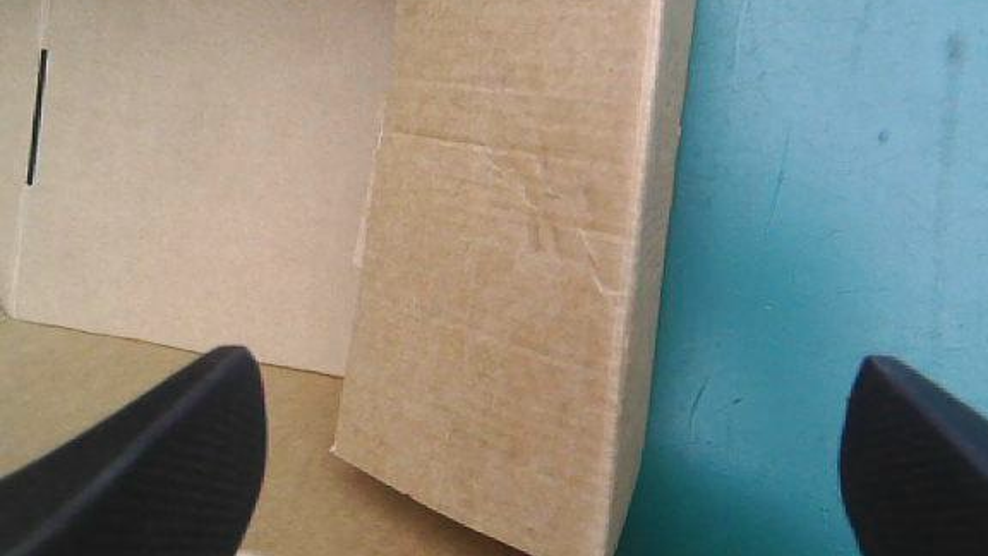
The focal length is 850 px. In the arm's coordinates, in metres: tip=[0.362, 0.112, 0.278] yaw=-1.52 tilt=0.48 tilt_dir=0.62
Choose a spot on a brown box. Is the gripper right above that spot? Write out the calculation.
Brown box: at (349, 126)
Spot straight below the gripper: (693, 298)
Gap right in the picture ≈ -0.138 m
Gap up in the picture ≈ 0.065 m
Picture right, in the arm's axes = (cos(yaw), sin(yaw)) = (cos(-1.52), sin(-1.52)) = (0.051, -0.999)
Picture up, in the arm's axes = (-sin(yaw), cos(yaw)) = (0.999, 0.051)
Move = gap right × picture right + gap up × picture up = -0.138 × (0.051, -0.999) + 0.065 × (0.999, 0.051) = (0.058, 0.141) m
New position = tip + move = (0.362, 0.112) + (0.058, 0.141) = (0.420, 0.253) m
Distance to move = √(0.058² + 0.141²) = 0.152 m
Lined up (within 0.02 m)? 0.152 ≥ 0.02, so no
